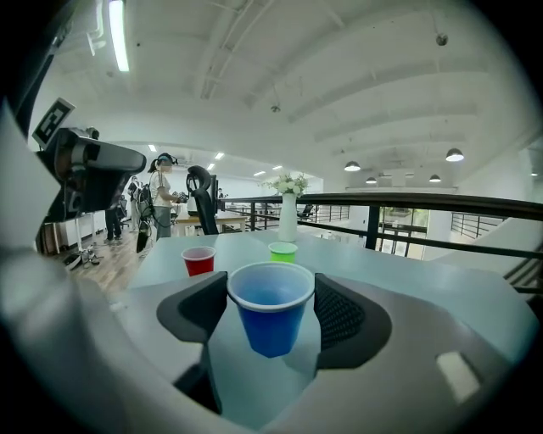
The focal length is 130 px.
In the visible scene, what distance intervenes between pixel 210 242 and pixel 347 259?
585 millimetres

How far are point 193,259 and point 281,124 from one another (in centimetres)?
440.3

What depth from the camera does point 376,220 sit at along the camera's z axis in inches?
24.25

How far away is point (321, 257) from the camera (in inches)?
17.20

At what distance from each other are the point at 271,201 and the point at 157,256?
3.750ft

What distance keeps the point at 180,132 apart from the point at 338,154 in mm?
5571

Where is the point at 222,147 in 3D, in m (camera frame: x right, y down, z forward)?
(-1.203, -1.621, 2.833)

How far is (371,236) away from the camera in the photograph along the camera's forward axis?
0.633 meters

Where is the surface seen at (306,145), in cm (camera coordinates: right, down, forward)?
(126.7, -248.6, 430.3)

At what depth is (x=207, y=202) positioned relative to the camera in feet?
2.101

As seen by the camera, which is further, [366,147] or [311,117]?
[366,147]

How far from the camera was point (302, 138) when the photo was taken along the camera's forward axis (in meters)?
4.118

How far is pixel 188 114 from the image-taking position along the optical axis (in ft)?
7.163

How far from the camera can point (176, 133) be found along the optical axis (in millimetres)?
2159

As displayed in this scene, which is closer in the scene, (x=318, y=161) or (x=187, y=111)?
(x=187, y=111)

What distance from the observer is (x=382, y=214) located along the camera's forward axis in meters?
5.567

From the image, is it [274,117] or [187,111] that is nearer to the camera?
[187,111]
